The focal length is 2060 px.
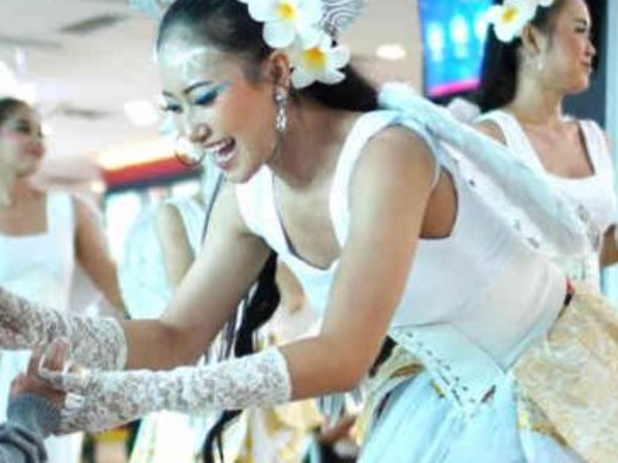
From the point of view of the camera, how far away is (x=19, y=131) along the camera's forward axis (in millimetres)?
5150

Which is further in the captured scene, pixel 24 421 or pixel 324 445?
pixel 324 445

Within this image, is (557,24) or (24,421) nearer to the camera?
(24,421)

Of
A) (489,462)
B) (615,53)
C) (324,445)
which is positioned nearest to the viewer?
(489,462)

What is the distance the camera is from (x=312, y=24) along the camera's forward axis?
2.41 m

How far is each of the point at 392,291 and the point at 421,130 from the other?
0.24 meters

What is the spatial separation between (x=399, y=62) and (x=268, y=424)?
5.93m

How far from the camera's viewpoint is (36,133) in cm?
518

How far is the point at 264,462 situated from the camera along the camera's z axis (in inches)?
183

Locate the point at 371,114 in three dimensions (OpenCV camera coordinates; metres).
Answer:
(0.07, -0.14, 2.43)

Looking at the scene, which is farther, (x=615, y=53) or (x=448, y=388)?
(x=615, y=53)

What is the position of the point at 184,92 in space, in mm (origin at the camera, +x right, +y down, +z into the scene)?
(-144, -161, 2387)

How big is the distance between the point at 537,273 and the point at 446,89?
4875mm

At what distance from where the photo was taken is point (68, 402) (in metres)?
2.24

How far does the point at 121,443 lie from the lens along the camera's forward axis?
1212 centimetres

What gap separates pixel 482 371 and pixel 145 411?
0.61 m

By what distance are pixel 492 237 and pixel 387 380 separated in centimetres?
31

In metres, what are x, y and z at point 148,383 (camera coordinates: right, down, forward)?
(-0.17, 0.16, 2.14)

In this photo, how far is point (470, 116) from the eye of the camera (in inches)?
155

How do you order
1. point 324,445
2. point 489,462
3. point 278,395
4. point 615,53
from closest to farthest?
point 278,395 < point 489,462 < point 615,53 < point 324,445

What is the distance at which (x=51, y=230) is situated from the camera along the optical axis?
5085 millimetres

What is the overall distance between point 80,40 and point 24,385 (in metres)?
7.52

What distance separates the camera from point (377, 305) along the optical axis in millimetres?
2260
